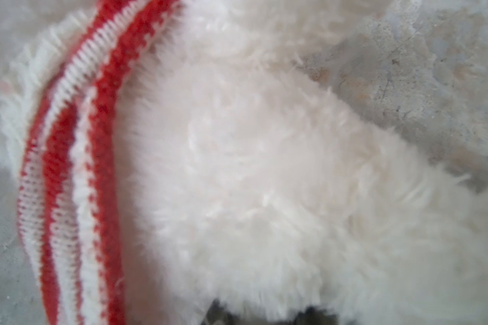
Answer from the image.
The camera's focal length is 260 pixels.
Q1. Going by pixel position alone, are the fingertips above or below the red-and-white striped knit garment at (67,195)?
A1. below

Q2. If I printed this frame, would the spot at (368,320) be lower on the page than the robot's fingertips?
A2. yes

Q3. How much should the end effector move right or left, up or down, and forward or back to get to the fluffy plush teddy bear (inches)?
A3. right 0.1 in, then up 2.2 in, then forward 0.3 in

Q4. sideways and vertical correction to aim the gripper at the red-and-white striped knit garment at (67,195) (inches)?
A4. left 2.3 in, then up 1.6 in

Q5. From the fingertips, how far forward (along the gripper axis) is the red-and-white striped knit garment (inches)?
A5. about 0.3 in

